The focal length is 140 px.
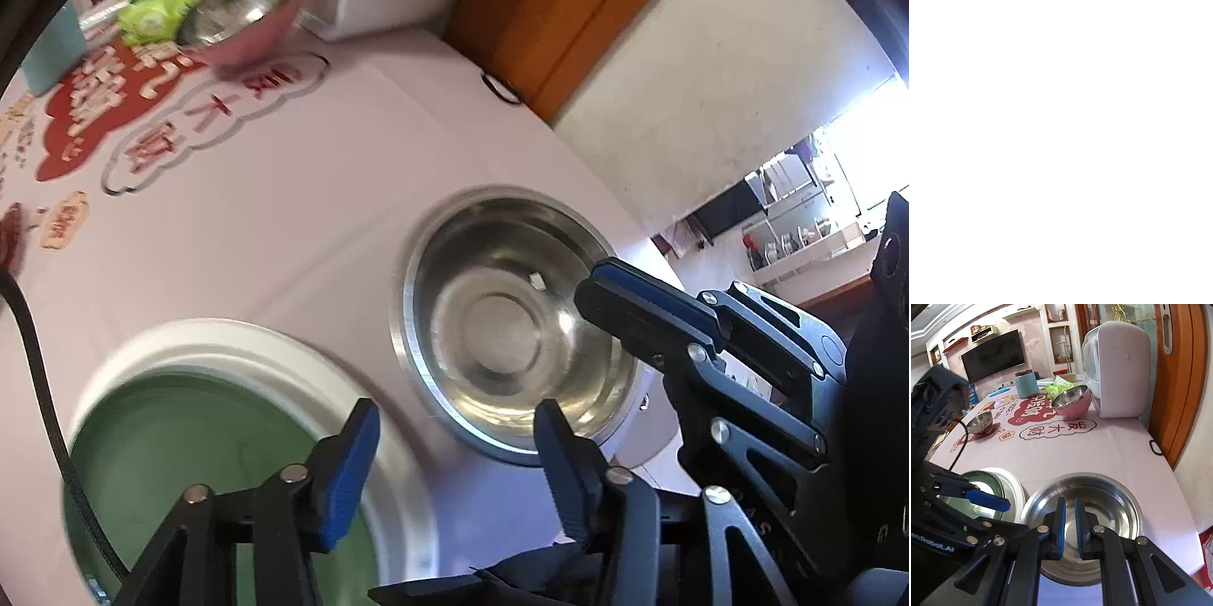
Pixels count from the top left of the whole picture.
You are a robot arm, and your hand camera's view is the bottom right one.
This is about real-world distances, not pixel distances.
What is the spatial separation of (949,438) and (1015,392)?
18.68 inches

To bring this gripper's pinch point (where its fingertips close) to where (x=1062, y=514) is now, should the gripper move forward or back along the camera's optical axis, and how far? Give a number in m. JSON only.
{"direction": "back", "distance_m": 0.030}

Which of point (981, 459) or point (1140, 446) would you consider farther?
point (981, 459)

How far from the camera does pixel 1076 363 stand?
5.744 ft

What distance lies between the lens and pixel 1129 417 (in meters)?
0.39

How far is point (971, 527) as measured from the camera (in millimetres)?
75

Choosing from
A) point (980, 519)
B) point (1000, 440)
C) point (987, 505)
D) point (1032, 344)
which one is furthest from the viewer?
point (1032, 344)

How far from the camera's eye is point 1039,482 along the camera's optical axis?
0.876ft

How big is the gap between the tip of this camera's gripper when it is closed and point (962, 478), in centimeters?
14.2

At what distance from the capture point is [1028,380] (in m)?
0.60

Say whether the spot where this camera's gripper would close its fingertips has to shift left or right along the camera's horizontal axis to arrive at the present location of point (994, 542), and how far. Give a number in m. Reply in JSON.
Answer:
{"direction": "left", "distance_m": 0.047}

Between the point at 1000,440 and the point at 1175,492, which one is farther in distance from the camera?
the point at 1000,440

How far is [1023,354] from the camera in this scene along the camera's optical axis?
1.70 meters

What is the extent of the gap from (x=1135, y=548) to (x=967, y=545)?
3.72 inches

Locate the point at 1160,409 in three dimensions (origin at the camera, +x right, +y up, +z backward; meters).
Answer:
(0.242, 0.119, -0.278)

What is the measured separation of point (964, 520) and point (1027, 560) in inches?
2.27

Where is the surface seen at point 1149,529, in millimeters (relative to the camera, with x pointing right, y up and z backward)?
(131, -111, -163)

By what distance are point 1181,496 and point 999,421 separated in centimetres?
60.8

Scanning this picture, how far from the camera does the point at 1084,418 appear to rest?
0.41m

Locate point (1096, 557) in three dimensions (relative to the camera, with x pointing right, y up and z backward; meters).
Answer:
(0.019, -0.057, -0.062)

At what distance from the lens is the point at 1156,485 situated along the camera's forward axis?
21.4cm

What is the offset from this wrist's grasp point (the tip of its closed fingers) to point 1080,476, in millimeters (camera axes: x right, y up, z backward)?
(18, 15, -67)

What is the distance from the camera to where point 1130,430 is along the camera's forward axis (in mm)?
340

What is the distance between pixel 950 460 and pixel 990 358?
2.15 m

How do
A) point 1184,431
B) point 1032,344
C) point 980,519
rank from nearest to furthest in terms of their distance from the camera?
point 980,519 < point 1184,431 < point 1032,344

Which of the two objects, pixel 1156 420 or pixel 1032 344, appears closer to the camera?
pixel 1156 420

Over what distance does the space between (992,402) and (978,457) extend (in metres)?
0.57
